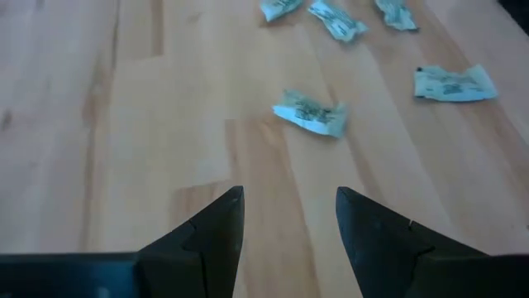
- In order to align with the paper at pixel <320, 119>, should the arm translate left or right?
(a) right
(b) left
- (a)
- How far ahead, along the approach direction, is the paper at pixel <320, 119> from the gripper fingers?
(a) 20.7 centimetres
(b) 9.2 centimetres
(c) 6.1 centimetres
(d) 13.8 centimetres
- (b)
